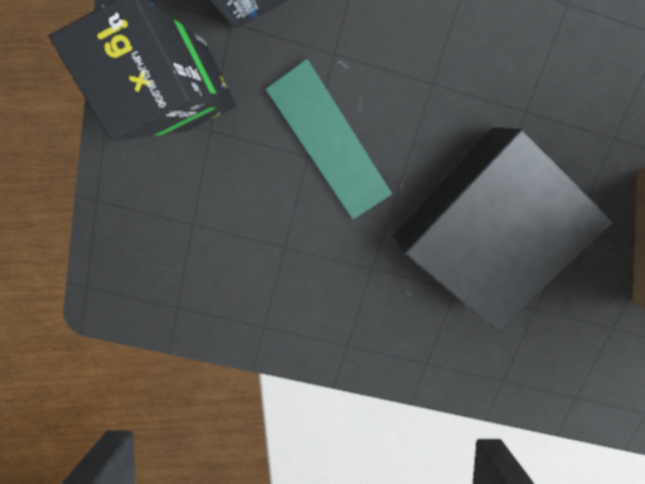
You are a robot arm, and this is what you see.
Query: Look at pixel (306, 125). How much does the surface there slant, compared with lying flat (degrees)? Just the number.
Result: 0
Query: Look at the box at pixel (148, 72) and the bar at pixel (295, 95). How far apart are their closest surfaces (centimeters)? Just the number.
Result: 2.0
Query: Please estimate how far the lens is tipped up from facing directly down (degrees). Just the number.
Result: 17
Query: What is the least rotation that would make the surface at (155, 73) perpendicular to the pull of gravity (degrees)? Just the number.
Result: 0
